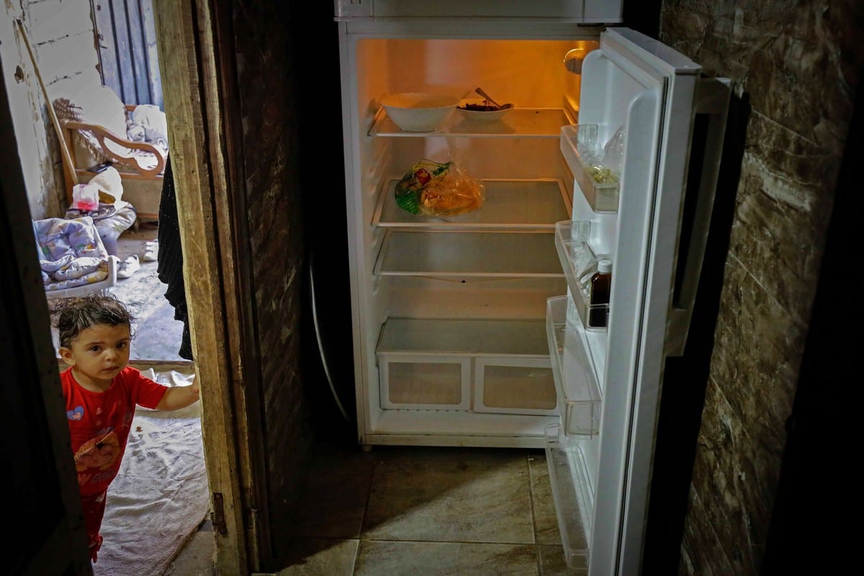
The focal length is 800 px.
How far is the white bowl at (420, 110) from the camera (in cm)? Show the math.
Endpoints: (380, 102), (459, 102)
Physical span ≈ 25.0 cm
Span in the image = 459 − 380 = 79 px
Depth = focal length × physical span ÷ span in the image = 800 × 25.0 ÷ 79 = 253.2 cm
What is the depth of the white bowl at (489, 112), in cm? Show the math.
Endpoints: (457, 106), (511, 111)
Physical span ≈ 18.4 cm
Span in the image = √((511 − 457)² + (111 − 106)²) = 54 px
Depth = focal length × physical span ÷ span in the image = 800 × 18.4 ÷ 54 = 272.6 cm
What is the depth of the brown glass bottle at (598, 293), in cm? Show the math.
Endpoints: (602, 258), (597, 328)
Physical span ≈ 16.0 cm
Span in the image = √((602 − 597)² + (328 − 258)²) = 70 px
Depth = focal length × physical span ÷ span in the image = 800 × 16.0 ÷ 70 = 182.9 cm
